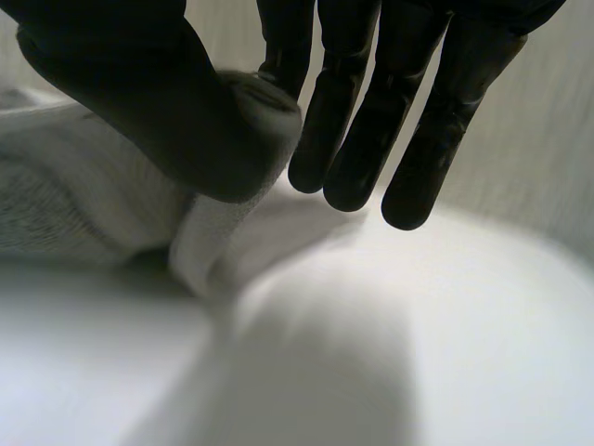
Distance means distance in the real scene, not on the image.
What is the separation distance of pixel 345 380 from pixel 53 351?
0.206 m

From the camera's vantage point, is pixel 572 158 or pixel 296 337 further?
pixel 572 158

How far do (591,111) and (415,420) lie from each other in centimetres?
56.2

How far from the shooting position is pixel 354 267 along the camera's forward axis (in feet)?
1.353

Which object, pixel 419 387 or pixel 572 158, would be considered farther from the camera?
pixel 572 158

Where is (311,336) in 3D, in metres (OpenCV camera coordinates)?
(0.015, 0.099, 0.310)

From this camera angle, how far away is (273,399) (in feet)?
0.824

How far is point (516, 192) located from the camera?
2.009 feet

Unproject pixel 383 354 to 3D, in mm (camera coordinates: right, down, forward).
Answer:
(77, 115, 311)

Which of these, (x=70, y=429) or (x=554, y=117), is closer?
(x=70, y=429)

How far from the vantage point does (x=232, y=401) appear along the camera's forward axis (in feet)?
0.797

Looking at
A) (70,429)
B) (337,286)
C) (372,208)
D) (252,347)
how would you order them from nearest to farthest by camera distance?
(70,429) → (252,347) → (337,286) → (372,208)

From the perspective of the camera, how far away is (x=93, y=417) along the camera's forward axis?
0.214 meters

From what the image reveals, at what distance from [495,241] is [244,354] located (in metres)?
0.444

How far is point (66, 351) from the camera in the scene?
24.3 centimetres

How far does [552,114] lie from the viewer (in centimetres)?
56.6

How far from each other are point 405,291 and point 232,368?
8.35 inches

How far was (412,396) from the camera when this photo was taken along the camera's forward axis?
27.9cm

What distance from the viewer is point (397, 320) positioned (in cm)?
35.2

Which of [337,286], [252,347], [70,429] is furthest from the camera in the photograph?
[337,286]

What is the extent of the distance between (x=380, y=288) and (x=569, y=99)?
451mm

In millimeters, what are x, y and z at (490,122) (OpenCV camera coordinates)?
(320, -159, 590)

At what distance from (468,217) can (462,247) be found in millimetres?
120
